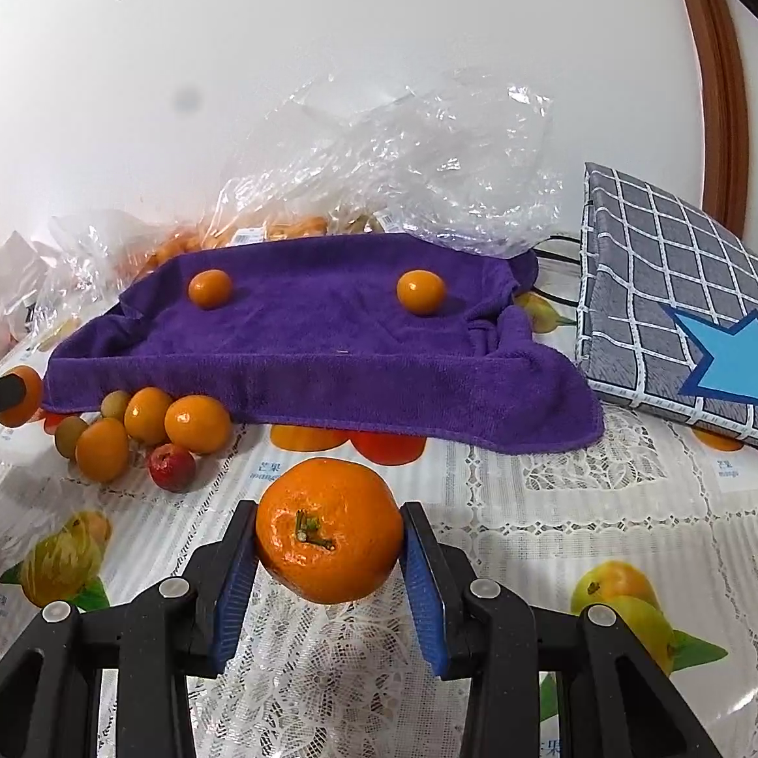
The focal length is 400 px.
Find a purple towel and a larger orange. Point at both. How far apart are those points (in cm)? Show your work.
Purple towel: pixel (316, 340), depth ≈ 27.2 cm
Larger orange: pixel (330, 531), depth ≈ 9.8 cm
Offset across the image ≈ 7.8 cm
Depth offset = 27.2 − 9.8 = 17.4 cm
Total distance = √(offset across the image² + depth offset²) = √(7.8² + 17.4²) = 19.1 cm
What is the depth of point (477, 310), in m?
0.24
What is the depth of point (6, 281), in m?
0.49
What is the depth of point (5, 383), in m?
0.17
